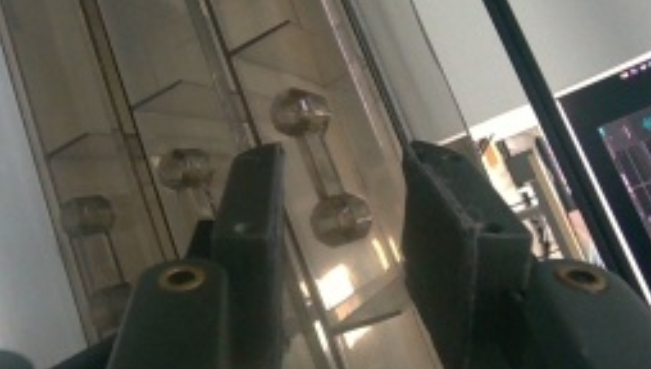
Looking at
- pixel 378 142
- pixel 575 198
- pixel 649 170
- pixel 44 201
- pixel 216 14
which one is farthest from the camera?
pixel 649 170

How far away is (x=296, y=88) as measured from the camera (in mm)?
129

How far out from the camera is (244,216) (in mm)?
78

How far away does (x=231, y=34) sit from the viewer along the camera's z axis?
0.135 metres

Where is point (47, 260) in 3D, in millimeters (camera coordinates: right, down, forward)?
(-78, 21, 152)

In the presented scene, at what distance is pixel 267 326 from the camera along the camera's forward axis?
76mm

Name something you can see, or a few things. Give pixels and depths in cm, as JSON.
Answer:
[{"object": "drawer knob", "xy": [319, 162], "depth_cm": 12.7}]

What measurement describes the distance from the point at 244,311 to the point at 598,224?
1084 millimetres

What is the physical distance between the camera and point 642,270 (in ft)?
5.382

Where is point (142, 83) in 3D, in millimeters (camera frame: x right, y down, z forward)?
(-49, -27, 145)

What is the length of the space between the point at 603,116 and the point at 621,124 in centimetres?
5.2

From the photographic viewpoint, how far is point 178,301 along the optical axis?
6.4cm

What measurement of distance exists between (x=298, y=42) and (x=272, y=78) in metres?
0.010

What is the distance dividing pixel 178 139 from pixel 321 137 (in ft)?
0.131

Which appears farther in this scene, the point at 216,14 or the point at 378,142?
the point at 216,14

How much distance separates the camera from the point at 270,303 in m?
0.075

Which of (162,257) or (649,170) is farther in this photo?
(649,170)

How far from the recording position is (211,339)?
5.8 centimetres
